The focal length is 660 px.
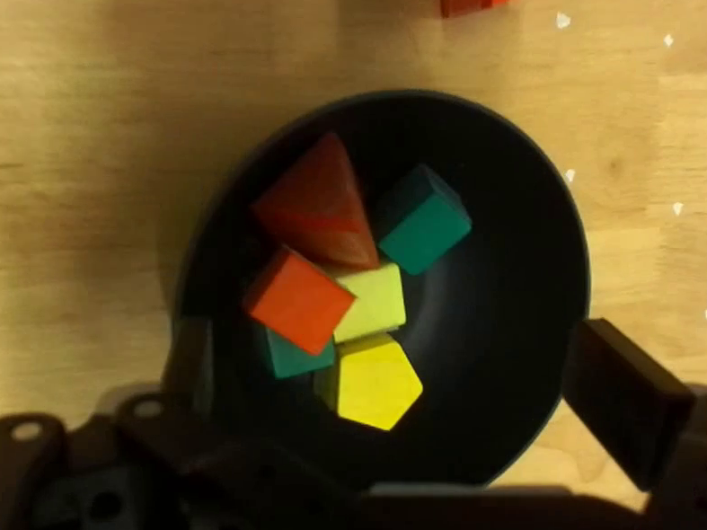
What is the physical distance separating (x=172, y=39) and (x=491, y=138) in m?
0.131

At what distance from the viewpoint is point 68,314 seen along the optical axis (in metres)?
0.266

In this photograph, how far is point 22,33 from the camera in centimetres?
23.9

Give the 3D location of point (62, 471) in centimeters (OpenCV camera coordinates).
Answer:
(-4.6, 3.3, 9.8)

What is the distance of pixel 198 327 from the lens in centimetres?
14.3

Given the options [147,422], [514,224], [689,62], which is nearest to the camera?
[147,422]

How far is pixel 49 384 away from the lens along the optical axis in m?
0.268

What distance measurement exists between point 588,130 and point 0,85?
0.269 metres

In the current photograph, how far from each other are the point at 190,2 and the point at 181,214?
0.277 feet

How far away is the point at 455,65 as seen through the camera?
30.9 cm

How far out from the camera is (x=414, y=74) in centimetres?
30.3

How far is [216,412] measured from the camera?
25.3 centimetres

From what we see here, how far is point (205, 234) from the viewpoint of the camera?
0.221m

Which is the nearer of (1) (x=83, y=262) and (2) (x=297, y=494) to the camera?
(2) (x=297, y=494)

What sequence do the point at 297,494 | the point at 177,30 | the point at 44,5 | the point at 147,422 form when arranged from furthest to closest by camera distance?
the point at 177,30 > the point at 44,5 > the point at 147,422 > the point at 297,494

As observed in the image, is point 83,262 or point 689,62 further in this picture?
point 689,62

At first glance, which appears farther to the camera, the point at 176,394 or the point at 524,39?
the point at 524,39

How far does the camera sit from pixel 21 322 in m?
0.259

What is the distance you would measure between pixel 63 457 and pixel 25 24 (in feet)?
0.659

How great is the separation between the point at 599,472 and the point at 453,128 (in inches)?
9.48

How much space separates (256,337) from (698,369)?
0.270 m

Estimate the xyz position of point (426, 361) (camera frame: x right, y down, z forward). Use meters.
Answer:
(0.034, 0.047, 0.323)

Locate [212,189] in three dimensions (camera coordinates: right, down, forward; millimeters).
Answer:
(-61, -32, 279)
